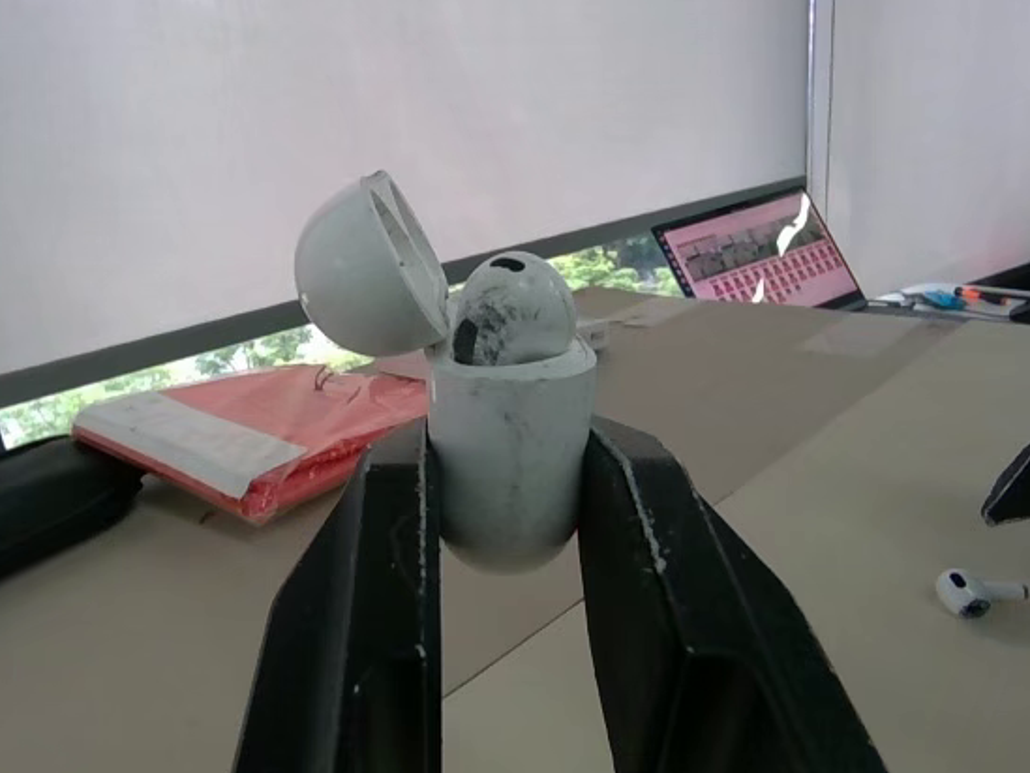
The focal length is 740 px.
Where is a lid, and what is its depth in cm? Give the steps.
Location: (372, 284)
Edges: (327, 201), (406, 351)
Apparent size = sqrt((406 - 327)**2 + (351 - 201)**2) = 170 px
Actual size ~ 1.9 cm
Distance from the camera = focal length * actual size / apparent size = 740 * 1.9 / 170 = 8.3 cm
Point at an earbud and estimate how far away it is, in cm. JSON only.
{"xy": [967, 593], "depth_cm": 25.5}
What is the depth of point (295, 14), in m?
0.744
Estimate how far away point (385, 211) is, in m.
0.082
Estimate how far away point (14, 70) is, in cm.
61.0
